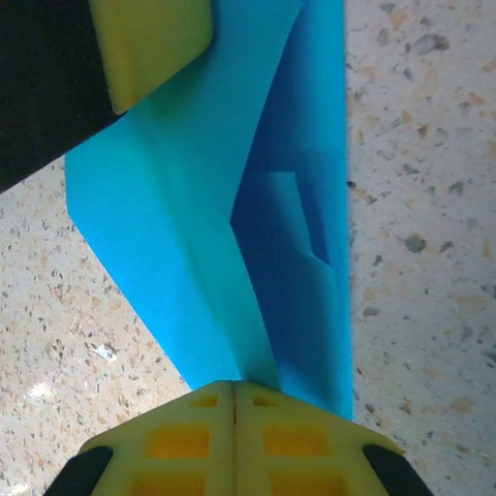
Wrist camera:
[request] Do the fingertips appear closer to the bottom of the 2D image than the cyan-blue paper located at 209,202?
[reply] yes
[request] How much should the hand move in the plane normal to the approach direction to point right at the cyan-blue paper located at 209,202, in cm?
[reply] 0.7 cm left, 3.9 cm up
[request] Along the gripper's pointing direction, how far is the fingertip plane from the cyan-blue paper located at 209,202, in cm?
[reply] 2.7 cm
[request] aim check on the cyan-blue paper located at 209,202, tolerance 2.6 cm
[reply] no
